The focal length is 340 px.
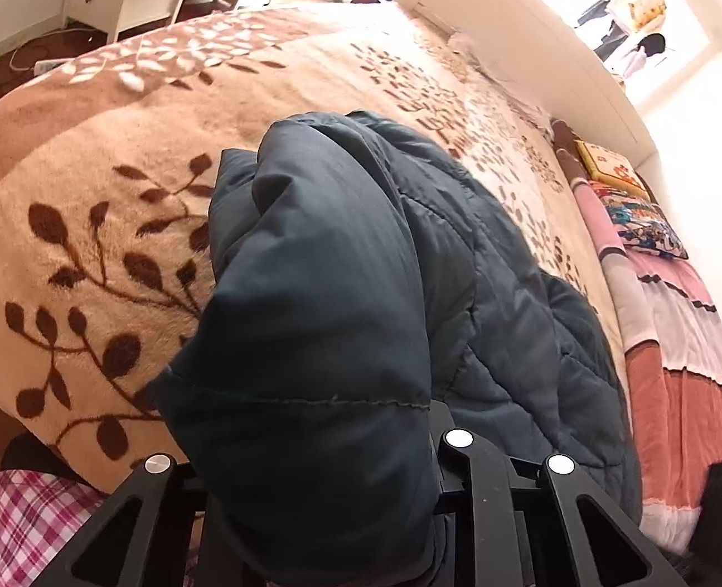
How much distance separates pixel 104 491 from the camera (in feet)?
0.402

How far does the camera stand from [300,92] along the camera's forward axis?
1.099 feet

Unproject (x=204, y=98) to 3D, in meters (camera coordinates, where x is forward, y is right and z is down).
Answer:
(0.254, -0.144, -0.180)

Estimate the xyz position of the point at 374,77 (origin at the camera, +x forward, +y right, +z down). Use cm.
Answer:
(48.1, 2.2, -35.4)

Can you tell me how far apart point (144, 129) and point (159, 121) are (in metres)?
0.018

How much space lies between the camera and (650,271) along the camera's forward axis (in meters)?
0.815

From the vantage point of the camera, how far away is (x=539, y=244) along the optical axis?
525 millimetres

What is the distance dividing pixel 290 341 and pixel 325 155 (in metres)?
0.072

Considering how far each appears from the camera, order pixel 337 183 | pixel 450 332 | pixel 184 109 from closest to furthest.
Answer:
pixel 337 183
pixel 450 332
pixel 184 109

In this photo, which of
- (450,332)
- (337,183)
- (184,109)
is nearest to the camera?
(337,183)

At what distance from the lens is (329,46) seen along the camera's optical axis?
468 mm

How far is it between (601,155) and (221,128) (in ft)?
5.756

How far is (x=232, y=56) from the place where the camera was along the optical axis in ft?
1.020

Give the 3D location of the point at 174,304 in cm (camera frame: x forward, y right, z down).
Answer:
(16.3, -9.9, 0.6)

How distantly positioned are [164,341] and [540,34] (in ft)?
6.660

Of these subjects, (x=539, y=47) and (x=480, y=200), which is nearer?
(x=480, y=200)

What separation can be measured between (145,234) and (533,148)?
1.176 m

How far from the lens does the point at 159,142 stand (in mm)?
204

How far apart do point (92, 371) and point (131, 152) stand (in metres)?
0.152

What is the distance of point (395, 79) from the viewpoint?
0.537m

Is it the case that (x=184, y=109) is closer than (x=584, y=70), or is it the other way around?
(x=184, y=109)

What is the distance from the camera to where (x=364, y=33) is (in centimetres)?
62.7

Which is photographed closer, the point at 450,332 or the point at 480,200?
the point at 450,332
